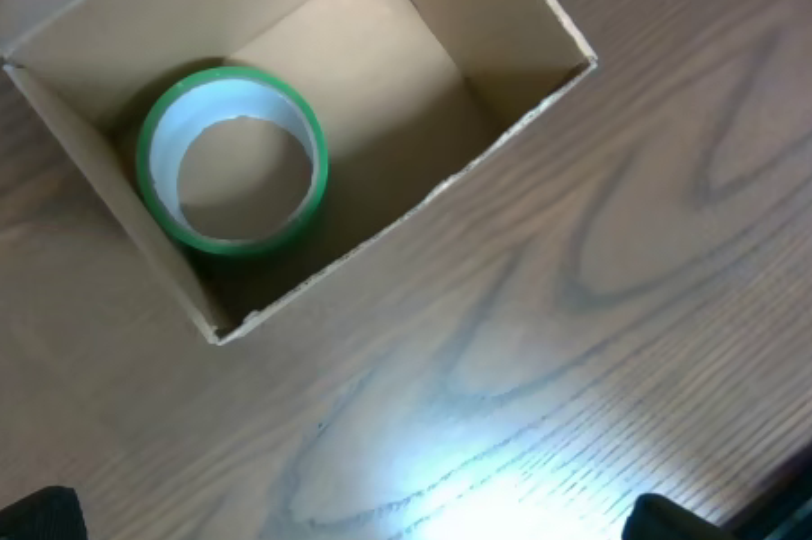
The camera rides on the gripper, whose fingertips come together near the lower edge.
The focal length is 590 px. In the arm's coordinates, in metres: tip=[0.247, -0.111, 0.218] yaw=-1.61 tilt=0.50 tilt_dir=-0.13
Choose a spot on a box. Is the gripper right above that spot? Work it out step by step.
Box: pixel (427, 71)
Where the gripper would land: (325, 393)
Gap right in the picture: about 0.055 m
Gap up in the picture: about 0.182 m
Picture right, in the arm's axes = (cos(yaw), sin(yaw)) = (cos(-1.61), sin(-1.61)) = (-0.039, -0.999)
Picture up, in the arm's axes = (-sin(yaw), cos(yaw)) = (0.999, -0.039)
Move = gap right * picture right + gap up * picture up = 0.055 * (-0.039, -0.999) + 0.182 * (0.999, -0.039) = (0.180, -0.062) m
Target = tip + move = (0.247, -0.111) + (0.180, -0.062) = (0.427, -0.173) m
Distance to move = sqrt(0.180^2 + (-0.062)^2) = 0.190 m
Lined up (within 0.02 m)? 0.190 >= 0.02, so no
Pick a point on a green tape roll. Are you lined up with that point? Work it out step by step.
Green tape roll: pixel (224, 92)
Where the gripper would land: (325, 393)
Gap right in the picture: about -0.052 m
Gap up in the picture: about 0.150 m
Picture right, in the arm's axes = (cos(yaw), sin(yaw)) = (cos(-1.61), sin(-1.61)) = (-0.039, -0.999)
Picture up, in the arm's axes = (-sin(yaw), cos(yaw)) = (0.999, -0.039)
Move = gap right * picture right + gap up * picture up = -0.052 * (-0.039, -0.999) + 0.150 * (0.999, -0.039) = (0.152, 0.046) m
Target = tip + move = (0.247, -0.111) + (0.152, 0.046) = (0.399, -0.065) m
Distance to move = sqrt(0.152^2 + 0.046^2) = 0.159 m
Lined up (within 0.02 m)? 0.159 >= 0.02, so no
